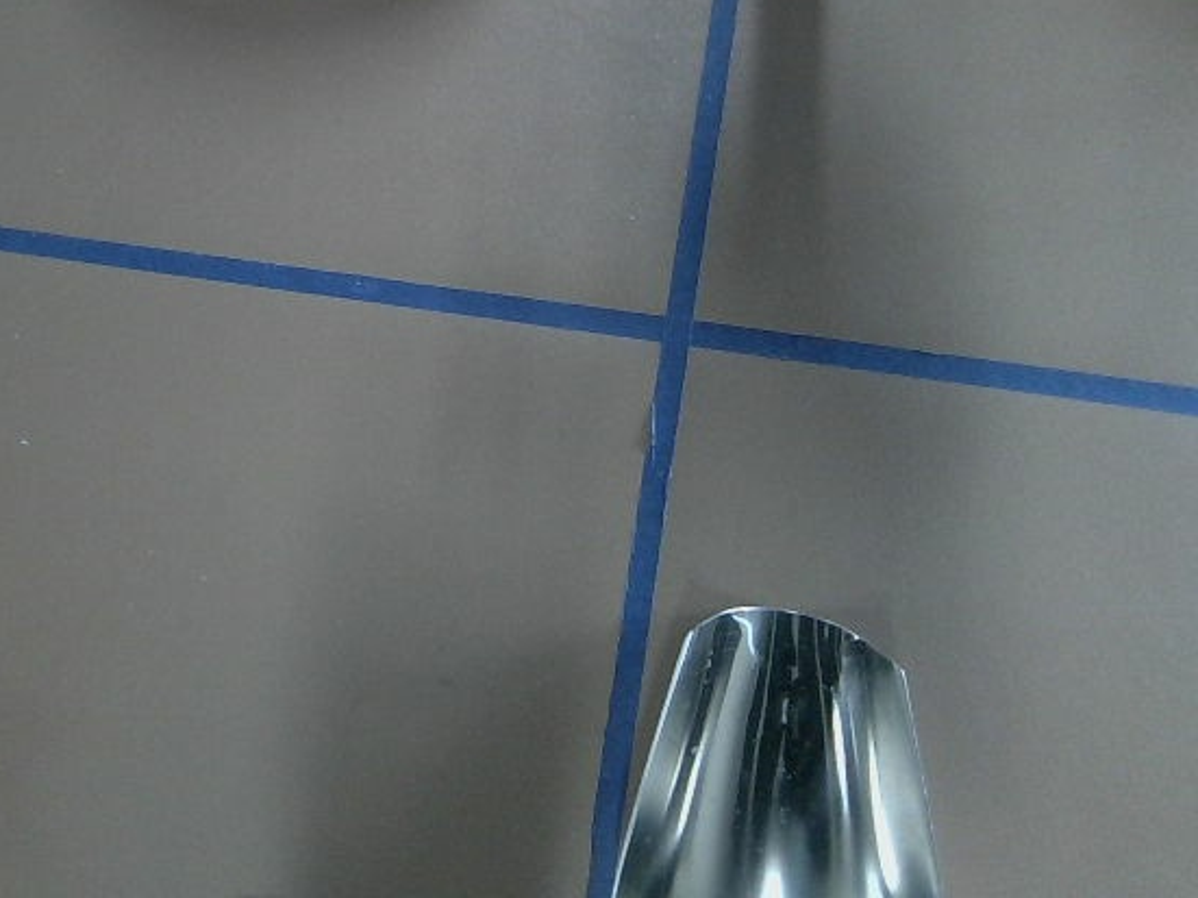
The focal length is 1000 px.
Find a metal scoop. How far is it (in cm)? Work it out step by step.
Position in the image: (779, 790)
Edge pixels: (651, 753), (918, 753)
Apparent span = 918 - 651 = 267 px
Real span ~ 8.7 cm
Depth = focal length * real span / apparent span = 1000 * 8.7 / 267 = 32.6 cm
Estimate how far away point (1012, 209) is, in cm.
37.5
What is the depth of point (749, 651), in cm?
34.1
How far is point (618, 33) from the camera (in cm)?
40.4
